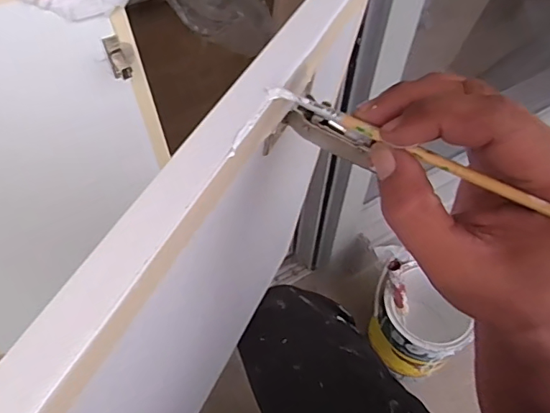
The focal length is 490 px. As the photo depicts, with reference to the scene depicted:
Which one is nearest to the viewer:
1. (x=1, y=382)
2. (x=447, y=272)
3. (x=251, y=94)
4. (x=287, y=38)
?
(x=1, y=382)

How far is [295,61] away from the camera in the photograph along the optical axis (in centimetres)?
26.7

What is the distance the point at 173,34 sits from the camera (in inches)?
60.85

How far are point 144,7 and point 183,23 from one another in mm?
125

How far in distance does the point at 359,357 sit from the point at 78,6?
58.4 cm

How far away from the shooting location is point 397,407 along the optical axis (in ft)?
1.849

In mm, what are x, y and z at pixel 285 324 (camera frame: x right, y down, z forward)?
(12, 146, 613)

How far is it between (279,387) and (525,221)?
1.487ft

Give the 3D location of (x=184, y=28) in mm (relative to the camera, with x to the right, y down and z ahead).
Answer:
(-289, -566, 1546)

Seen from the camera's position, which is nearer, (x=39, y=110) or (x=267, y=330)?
(x=267, y=330)

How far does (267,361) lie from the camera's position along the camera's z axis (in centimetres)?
60.4

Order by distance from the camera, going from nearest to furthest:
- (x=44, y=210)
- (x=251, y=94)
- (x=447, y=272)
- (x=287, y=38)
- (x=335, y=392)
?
(x=447, y=272)
(x=251, y=94)
(x=287, y=38)
(x=335, y=392)
(x=44, y=210)

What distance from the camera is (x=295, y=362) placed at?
1.928 ft

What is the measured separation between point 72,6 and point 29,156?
0.249 meters

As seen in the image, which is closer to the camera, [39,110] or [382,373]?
[382,373]

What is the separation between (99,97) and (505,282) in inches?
26.86

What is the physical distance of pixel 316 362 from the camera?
1.912ft

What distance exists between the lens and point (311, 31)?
282mm

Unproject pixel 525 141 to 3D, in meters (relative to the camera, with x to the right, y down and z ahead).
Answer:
(0.095, -0.025, 0.189)

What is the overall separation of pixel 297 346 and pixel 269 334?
0.128 ft

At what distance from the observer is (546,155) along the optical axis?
19.1 centimetres

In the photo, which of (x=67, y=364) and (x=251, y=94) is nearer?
(x=67, y=364)

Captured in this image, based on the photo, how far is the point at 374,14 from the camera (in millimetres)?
573
